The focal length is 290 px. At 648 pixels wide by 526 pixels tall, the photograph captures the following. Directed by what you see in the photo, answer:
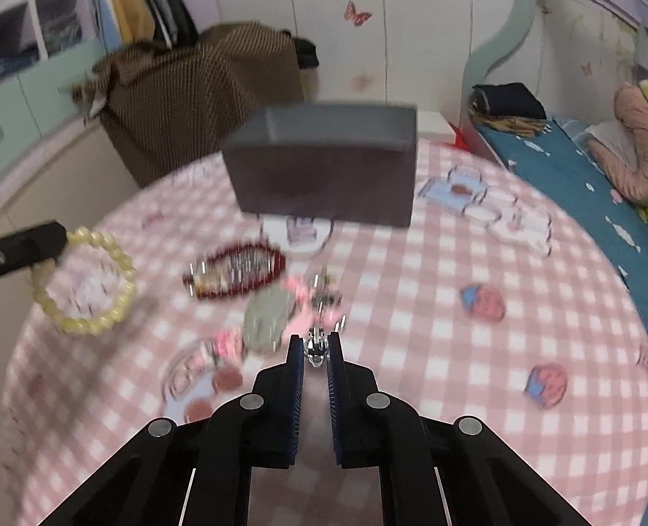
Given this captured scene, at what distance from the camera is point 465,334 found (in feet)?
0.502

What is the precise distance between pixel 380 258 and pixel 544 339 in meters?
0.125

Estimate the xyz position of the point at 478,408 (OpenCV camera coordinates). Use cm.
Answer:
(8.0, 7.3, 12.2)

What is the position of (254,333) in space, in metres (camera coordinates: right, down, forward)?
(-0.041, 0.041, 0.166)

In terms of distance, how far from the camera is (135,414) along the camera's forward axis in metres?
0.133

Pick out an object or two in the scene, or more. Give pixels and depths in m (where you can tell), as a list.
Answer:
- small silver charm (317, 350): 0.151 m
- grey rectangular box (328, 168): 0.194 m
- pale yellow bead bracelet (89, 287)

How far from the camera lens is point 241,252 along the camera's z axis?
0.216 m

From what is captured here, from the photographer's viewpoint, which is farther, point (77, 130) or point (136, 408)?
point (77, 130)

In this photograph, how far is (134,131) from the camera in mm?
711

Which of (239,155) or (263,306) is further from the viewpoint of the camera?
(239,155)

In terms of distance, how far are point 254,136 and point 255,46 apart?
68.0 centimetres

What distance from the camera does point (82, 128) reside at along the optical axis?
60.6 centimetres

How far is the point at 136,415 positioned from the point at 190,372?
0.153ft

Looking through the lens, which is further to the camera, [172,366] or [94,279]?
[94,279]

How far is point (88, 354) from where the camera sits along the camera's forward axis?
0.532 ft

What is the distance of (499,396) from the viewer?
0.124 meters

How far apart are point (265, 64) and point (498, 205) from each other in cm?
79.8

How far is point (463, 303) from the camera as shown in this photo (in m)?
0.167
